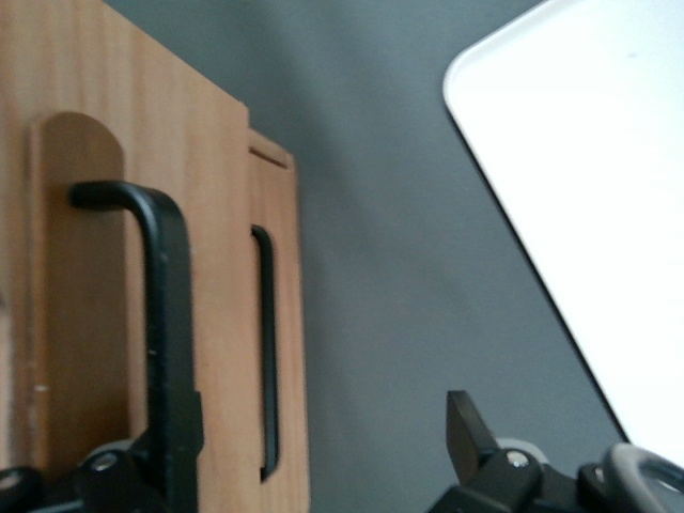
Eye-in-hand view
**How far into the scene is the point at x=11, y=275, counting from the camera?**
about 119mm

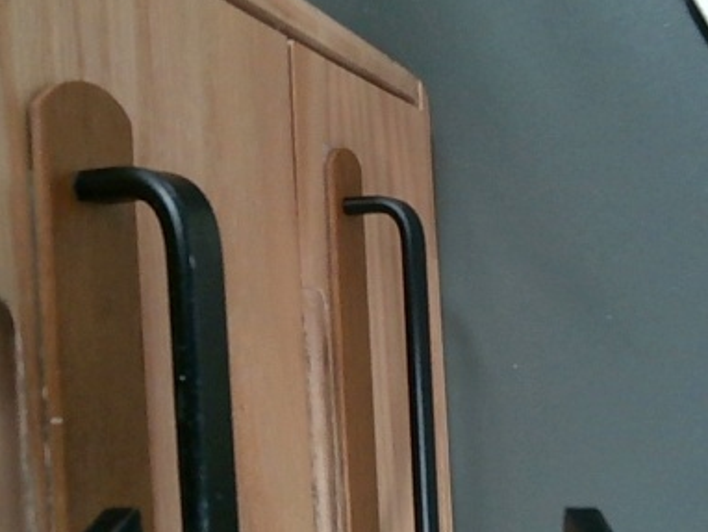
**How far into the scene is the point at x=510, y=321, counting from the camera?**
about 406mm

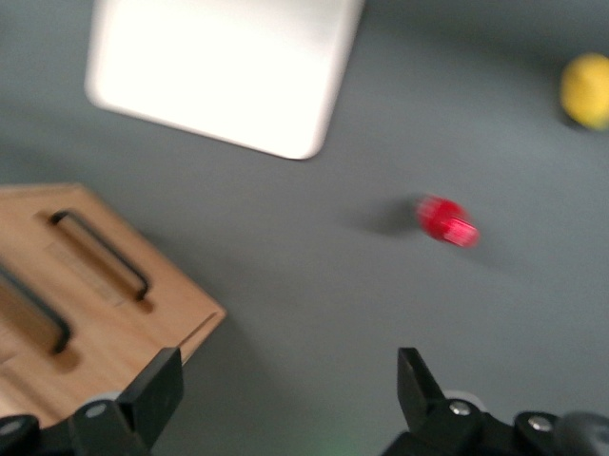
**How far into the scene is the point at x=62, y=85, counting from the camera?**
about 593mm

